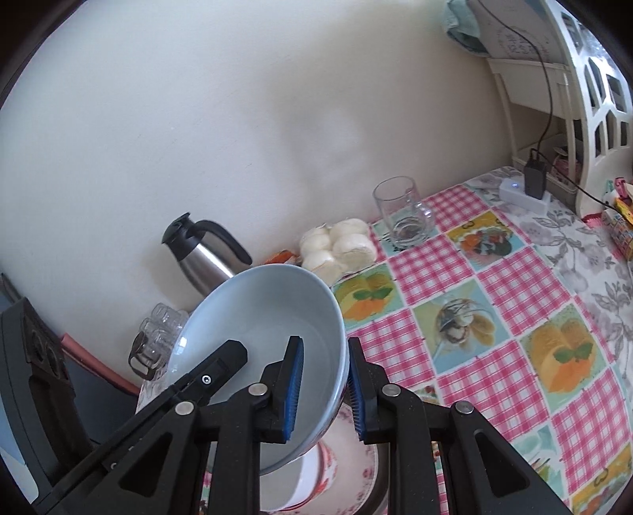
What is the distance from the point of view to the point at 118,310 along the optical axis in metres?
0.730

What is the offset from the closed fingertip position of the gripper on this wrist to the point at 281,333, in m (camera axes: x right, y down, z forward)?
(-0.026, -0.003, 0.019)

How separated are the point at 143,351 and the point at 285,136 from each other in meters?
0.713

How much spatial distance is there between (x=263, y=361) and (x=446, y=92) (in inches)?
24.03

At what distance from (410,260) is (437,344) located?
0.568 feet

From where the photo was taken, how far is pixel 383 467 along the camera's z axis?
0.188 meters

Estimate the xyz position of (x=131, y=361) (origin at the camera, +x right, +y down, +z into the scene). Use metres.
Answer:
(-0.580, 0.251, 0.549)

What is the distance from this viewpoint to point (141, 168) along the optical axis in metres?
0.427

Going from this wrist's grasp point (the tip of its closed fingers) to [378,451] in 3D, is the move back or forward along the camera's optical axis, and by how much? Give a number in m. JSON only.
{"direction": "forward", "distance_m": 0.075}

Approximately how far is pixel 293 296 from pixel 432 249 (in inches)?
13.85

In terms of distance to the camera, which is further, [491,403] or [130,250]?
[130,250]

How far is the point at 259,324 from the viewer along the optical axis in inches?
6.17

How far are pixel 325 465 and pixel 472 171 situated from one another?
0.675m

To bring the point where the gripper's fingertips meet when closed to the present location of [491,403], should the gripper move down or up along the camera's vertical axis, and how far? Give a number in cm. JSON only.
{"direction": "down", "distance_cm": 11.3}

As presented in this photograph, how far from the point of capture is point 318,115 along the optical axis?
1.367ft

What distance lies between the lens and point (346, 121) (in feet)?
1.405

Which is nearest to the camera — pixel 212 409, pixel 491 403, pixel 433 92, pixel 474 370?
pixel 212 409

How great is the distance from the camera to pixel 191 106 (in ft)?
1.186

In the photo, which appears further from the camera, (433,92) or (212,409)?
(433,92)

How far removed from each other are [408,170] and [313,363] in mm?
526

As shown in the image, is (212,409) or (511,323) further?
(511,323)

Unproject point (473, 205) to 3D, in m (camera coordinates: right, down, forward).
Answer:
(0.314, -0.151, 0.412)

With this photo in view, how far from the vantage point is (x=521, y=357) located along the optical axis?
0.719 feet

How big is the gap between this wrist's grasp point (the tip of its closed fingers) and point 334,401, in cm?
4.5

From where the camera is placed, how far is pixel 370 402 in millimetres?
73

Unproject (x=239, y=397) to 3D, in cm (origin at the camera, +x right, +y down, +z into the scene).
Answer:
(-2.8, 4.0, 7.3)

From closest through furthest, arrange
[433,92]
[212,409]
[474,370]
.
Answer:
[212,409], [474,370], [433,92]
